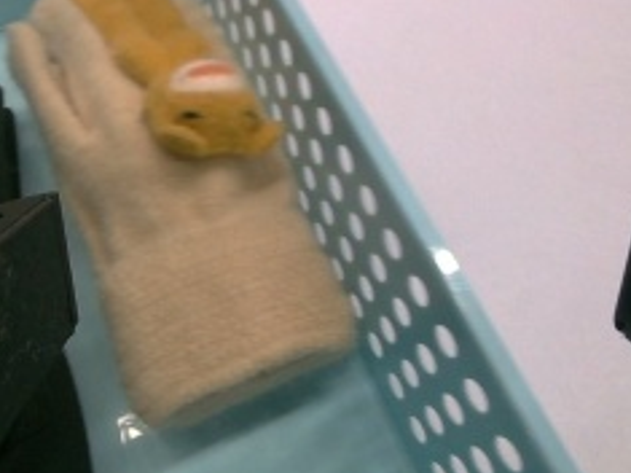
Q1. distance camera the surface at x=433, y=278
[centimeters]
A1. 15.0 centimeters.

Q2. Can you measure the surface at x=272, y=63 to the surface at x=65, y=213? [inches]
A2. 3.7 inches.

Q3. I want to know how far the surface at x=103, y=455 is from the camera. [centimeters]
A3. 18.3 centimeters.

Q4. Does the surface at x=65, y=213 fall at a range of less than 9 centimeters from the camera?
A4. No.

